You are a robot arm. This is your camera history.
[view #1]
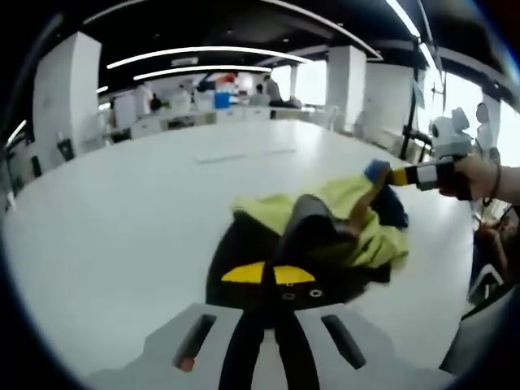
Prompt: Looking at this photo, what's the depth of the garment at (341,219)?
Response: Estimated at 0.16 metres.

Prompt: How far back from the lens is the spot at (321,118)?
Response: I'd estimate 2.40 metres.

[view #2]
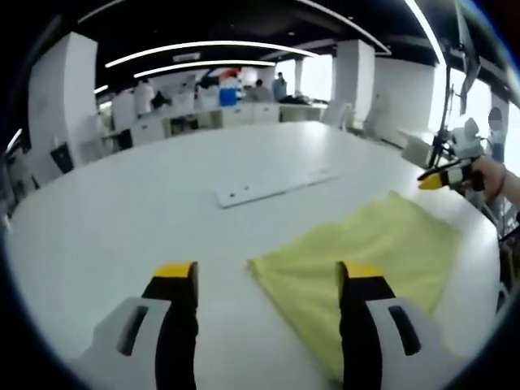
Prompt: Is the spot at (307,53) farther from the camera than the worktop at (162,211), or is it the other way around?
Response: I think the spot at (307,53).

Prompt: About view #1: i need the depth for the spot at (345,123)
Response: About 3.51 metres.

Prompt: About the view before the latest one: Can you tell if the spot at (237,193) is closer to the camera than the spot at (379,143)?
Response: yes

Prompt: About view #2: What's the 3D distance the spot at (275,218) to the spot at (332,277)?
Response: roughly 0.13 metres

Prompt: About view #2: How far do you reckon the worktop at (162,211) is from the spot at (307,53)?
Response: Just about 6.20 metres.

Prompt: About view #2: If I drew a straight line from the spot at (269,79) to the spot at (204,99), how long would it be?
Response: Around 4.81 metres, point to point.

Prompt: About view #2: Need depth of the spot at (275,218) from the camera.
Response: 0.27 metres, roughly.

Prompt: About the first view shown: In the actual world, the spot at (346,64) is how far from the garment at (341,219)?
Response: Looks like 4.74 metres.

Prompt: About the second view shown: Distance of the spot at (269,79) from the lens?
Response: The spot at (269,79) sits about 5.50 metres away.

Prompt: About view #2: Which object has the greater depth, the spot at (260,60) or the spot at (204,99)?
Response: It's the spot at (260,60).

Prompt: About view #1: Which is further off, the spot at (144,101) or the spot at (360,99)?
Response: Farther: the spot at (360,99)

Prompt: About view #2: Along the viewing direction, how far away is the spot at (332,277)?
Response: Maybe 0.18 metres.

